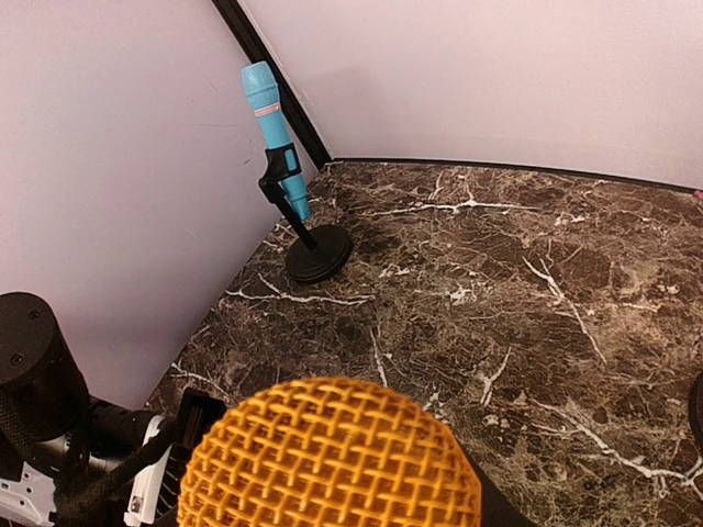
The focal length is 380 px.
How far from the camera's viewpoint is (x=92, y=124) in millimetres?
464

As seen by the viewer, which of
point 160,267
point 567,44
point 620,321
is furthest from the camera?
point 160,267

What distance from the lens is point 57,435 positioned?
0.14 m

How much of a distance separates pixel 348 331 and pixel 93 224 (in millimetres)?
422

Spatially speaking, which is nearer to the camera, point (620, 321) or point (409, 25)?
point (620, 321)

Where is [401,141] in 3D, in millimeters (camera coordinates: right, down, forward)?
(111, -228, 665)

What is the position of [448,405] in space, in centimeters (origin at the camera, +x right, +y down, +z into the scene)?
(11.1, 14.6, 36.0)

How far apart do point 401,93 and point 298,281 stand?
35.1 centimetres

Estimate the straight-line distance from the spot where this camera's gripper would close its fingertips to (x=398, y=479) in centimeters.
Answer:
4.2

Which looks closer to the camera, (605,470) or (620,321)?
(605,470)

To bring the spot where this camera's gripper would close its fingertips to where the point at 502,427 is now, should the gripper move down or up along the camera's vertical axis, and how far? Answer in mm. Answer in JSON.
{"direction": "down", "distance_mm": 106}

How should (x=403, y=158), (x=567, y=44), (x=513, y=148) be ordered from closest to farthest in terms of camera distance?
(x=567, y=44) → (x=513, y=148) → (x=403, y=158)

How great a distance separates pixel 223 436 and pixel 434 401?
0.35 metres

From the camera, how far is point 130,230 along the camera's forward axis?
548 millimetres

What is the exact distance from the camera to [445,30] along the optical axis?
1.449 feet

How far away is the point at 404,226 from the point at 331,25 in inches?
13.90

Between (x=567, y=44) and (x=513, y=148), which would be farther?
(x=513, y=148)

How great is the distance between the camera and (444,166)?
1.999ft

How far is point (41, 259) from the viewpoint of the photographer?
1.440 ft

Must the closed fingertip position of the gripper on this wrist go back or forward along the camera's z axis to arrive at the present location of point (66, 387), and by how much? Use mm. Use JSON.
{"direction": "forward", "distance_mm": 52}

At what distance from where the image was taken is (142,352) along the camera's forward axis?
1.944 ft

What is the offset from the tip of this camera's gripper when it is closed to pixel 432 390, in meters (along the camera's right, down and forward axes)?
(0.097, 0.082, 0.286)

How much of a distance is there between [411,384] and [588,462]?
20.6 cm

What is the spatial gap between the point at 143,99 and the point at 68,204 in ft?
0.68

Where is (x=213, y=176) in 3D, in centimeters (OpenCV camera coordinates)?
(-23.3, -16.2, 65.0)

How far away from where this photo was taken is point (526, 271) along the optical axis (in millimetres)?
417

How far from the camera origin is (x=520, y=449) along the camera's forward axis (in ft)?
0.98
